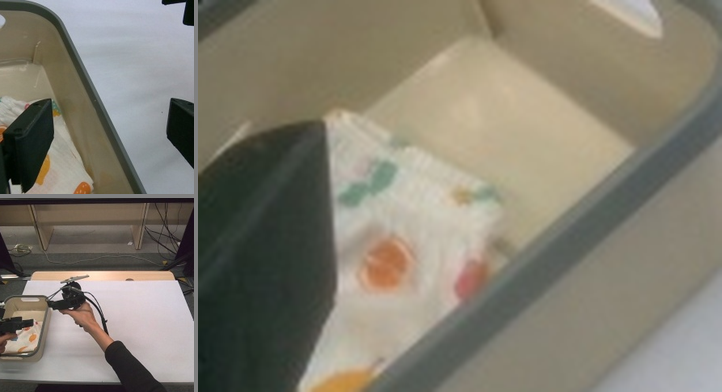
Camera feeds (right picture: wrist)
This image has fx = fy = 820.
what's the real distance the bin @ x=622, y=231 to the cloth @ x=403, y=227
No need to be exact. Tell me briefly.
About 105 mm.
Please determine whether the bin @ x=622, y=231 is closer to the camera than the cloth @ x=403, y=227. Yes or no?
Yes.
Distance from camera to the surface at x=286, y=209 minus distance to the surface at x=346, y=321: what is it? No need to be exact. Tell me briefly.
Something like -226 mm.
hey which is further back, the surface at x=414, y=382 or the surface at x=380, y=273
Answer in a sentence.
The more distant is the surface at x=380, y=273.
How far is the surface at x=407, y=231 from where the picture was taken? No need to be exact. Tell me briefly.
Depth: 302 mm.
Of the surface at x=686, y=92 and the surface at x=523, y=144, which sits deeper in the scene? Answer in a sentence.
The farther one is the surface at x=523, y=144.
